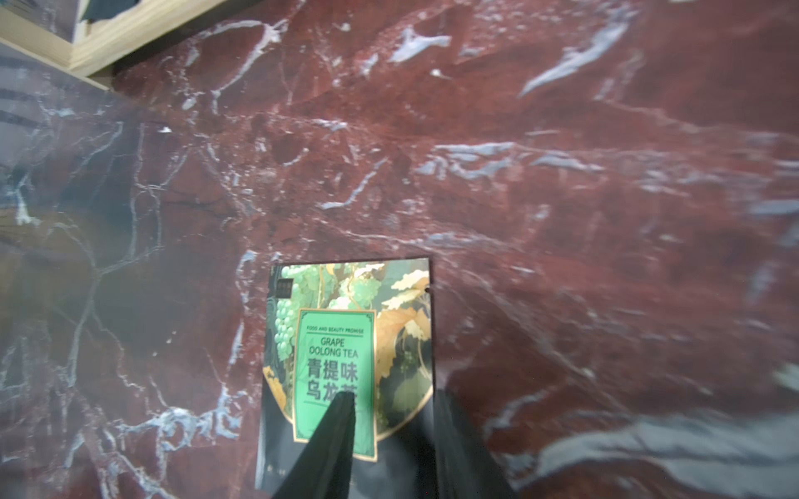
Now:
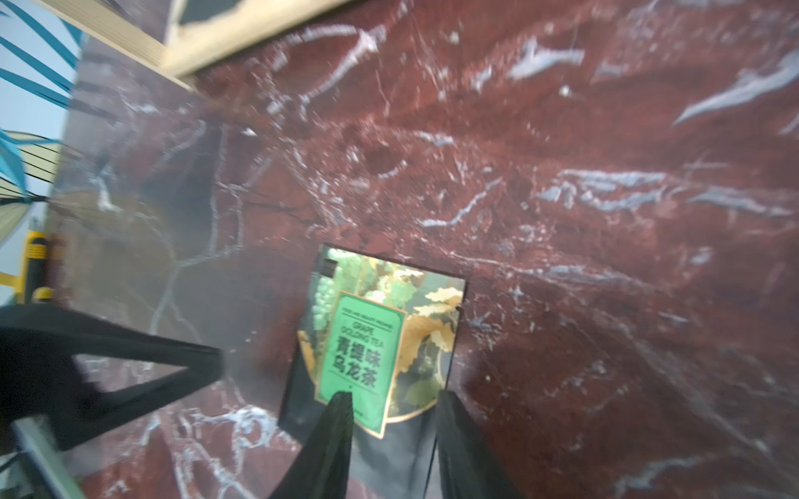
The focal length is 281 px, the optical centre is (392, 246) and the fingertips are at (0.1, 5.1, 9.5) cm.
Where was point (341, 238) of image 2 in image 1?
[252, 228]
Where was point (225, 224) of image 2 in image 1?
[145, 226]
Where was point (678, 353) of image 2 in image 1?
[527, 300]
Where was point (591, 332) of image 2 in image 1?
[461, 291]
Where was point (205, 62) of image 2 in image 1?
[116, 61]
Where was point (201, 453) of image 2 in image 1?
[126, 464]
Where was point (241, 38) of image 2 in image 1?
[149, 35]
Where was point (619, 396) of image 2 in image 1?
[484, 347]
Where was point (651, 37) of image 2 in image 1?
[501, 21]
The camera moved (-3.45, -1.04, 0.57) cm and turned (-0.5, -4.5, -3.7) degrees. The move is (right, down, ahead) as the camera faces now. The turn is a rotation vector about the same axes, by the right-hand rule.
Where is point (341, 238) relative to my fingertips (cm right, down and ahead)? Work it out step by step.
In image 1: (252, 228)
Lens distortion: small
Corrected for the turn = (252, 228) rotated by (0.5, 4.5, 3.7) degrees = (280, 218)
Shift in x = 280 - 341 = -61 px
Pixels from centre = 280 - 392 = -112 px
Depth = (focal length * move right - pixels from centre * move ahead) / shift = (281 * (-3.45) - (-112) * 0.57) / (-61) = (-969.45 - (-63.84)) / (-61) = -905.61 / (-61) = 14.8 cm
Right of the camera = (x - centre x) * depth / focal length = (341 - 392) * 14.8 / 281 = -2.7 cm
Down from the camera = (y - centre y) * depth / focal length = (238 - 246) * 14.8 / 281 = -0.4 cm
Offset = (right, down, depth) - fingertips = (-2.7, -0.4, 14.8) - (0.1, 5.1, 9.5) = (-2.8, -5.5, 5.3) cm
If I closed now, would that point be between the fingertips? no
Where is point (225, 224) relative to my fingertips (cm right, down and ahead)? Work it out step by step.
In image 1: (145, 226)
Lens distortion: small
Corrected for the turn = (145, 226) rotated by (0.5, 4.5, 3.7) degrees = (183, 211)
Shift in x = 183 - 225 = -42 px
Pixels from centre = 183 - 392 = -209 px
Depth = (focal length * move right - pixels from centre * move ahead) / shift = (281 * (-3.45) - (-209) * 0.57) / (-42) = (-969.45 - (-119.13)) / (-42) = -850.32 / (-42) = 20.2 cm
Right of the camera ~ -12.0 cm
Down from the camera ~ -1.4 cm
Offset = (right, down, depth) - fingertips = (-12.0, -1.4, 20.2) - (0.1, 5.1, 9.5) = (-12.1, -6.5, 10.7) cm
If I closed now, would that point be between the fingertips? no
